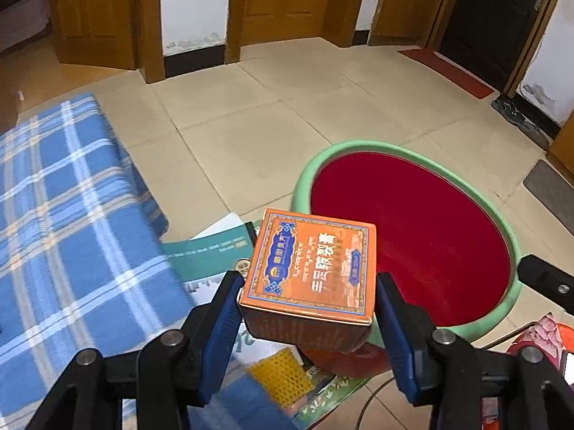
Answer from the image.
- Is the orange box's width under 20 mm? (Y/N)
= N
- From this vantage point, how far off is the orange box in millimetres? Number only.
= 104
